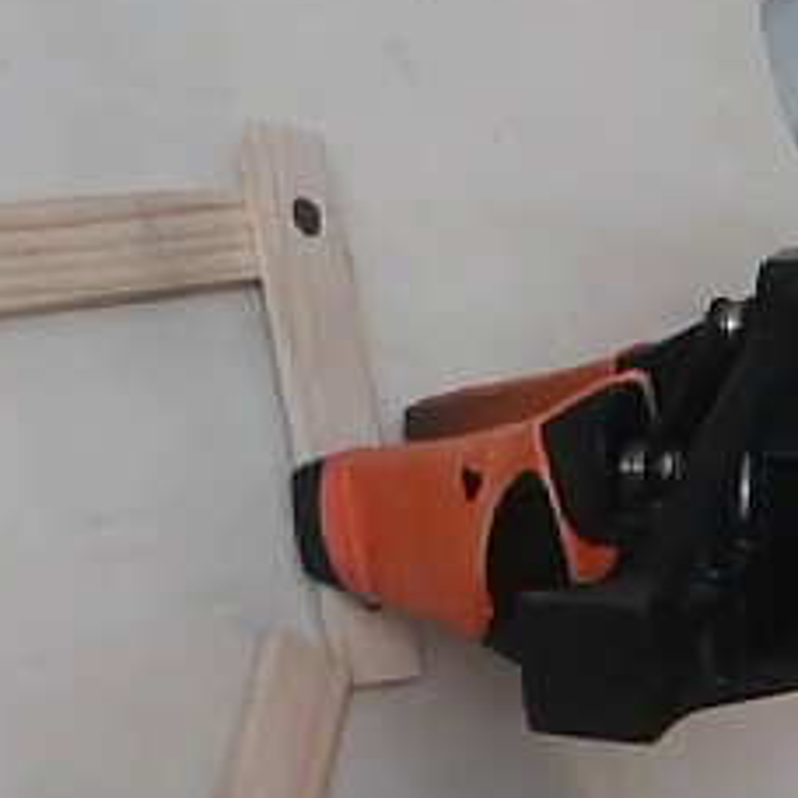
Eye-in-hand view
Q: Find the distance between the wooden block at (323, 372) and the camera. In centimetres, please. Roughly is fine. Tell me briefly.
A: Around 34 centimeters.
